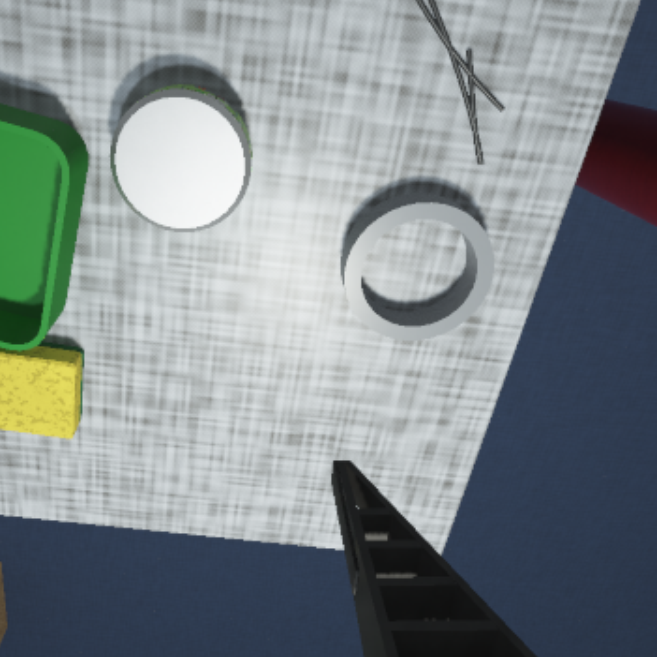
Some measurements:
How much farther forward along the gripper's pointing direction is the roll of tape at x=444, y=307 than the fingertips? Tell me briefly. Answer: 279 mm more.
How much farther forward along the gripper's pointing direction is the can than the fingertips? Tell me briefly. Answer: 265 mm more.
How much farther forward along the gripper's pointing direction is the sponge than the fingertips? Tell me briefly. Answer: 274 mm more.
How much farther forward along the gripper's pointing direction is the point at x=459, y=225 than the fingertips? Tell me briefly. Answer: 268 mm more.
